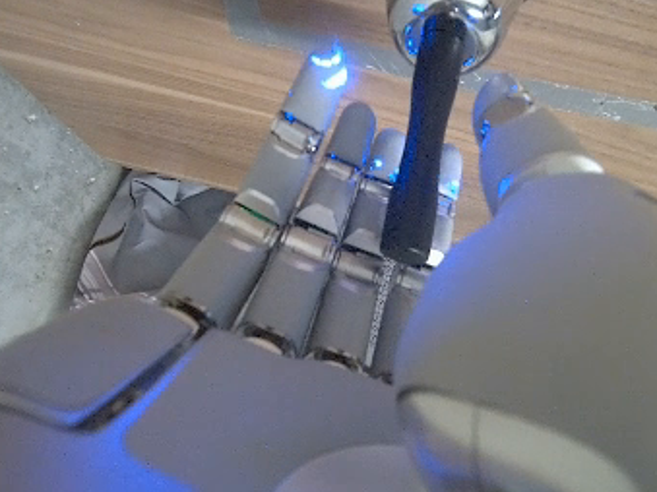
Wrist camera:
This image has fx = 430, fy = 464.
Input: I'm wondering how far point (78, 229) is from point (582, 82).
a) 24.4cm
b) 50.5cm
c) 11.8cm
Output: b) 50.5cm
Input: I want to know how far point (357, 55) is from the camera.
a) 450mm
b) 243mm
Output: b) 243mm
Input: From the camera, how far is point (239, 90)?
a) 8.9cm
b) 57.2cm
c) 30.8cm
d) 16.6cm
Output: c) 30.8cm
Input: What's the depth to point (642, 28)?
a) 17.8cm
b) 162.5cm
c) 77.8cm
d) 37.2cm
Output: a) 17.8cm
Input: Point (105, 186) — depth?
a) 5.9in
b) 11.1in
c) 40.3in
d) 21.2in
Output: d) 21.2in
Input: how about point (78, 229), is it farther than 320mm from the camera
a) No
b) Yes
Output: b) Yes
